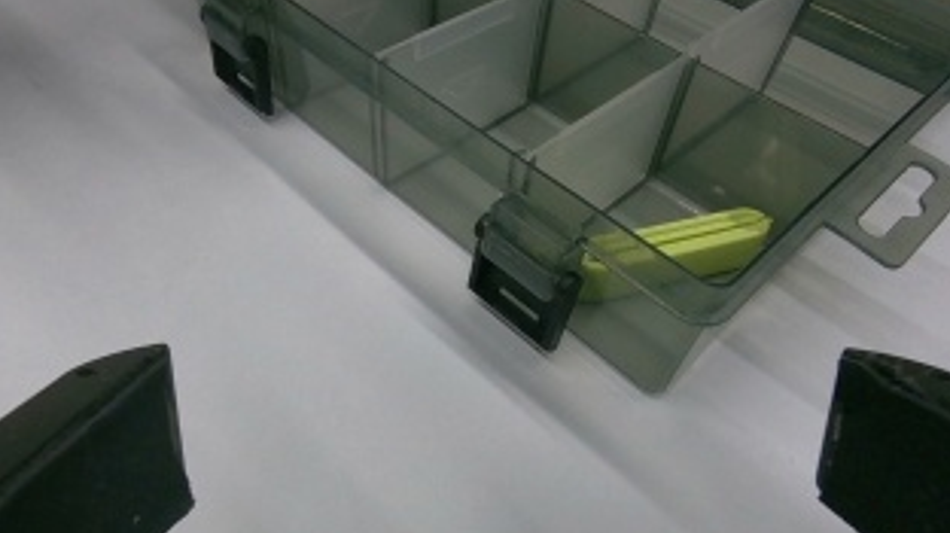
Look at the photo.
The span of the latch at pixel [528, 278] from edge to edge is 0.028 m.
